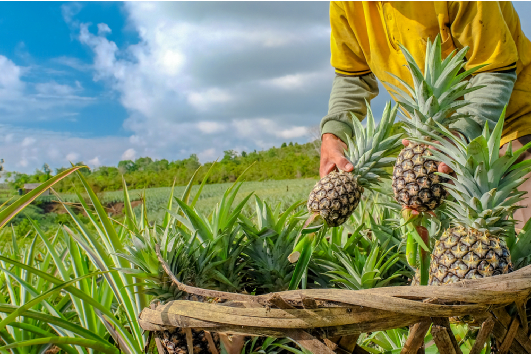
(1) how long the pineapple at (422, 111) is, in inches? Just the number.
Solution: 13.4
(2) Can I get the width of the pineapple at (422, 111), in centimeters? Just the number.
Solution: 11.9
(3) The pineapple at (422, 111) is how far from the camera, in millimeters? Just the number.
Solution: 794
